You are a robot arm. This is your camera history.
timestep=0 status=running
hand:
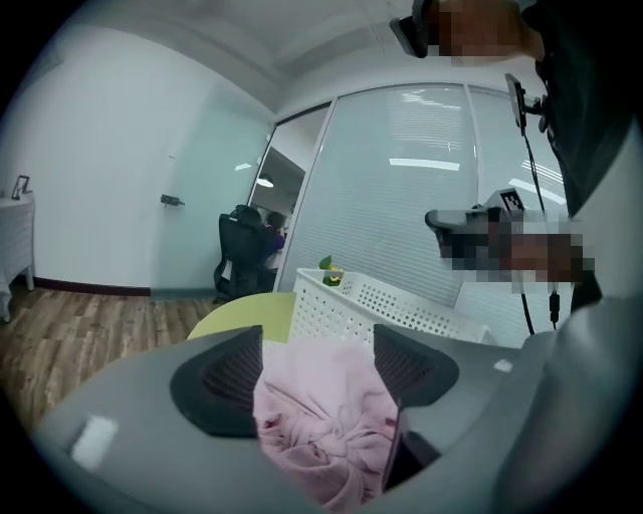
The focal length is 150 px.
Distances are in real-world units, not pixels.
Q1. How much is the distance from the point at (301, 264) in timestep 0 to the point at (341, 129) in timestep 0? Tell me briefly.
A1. Around 117.5 cm, point to point.

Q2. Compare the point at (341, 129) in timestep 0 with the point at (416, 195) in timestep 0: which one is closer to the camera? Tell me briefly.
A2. The point at (416, 195) in timestep 0.

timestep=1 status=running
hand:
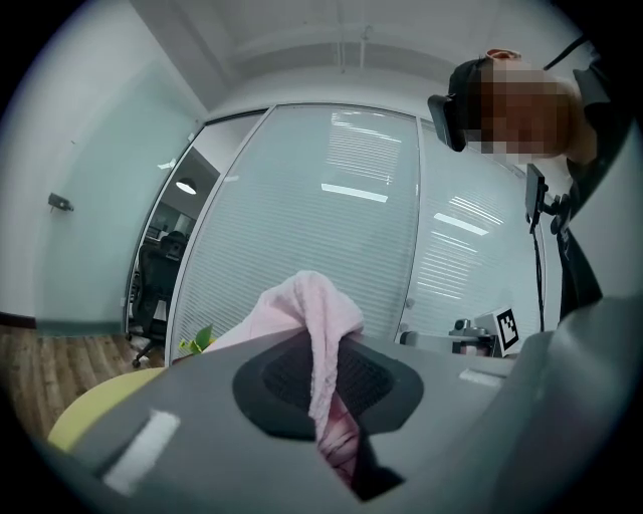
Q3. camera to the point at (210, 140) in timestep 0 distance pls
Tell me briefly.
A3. Close to 117.9 cm.

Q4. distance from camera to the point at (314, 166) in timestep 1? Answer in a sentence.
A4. I'd say 76.1 cm.

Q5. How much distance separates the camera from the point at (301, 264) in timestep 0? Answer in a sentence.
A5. That's 113.0 cm.

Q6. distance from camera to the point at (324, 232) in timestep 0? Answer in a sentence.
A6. It's roughly 104.6 cm from the lens.

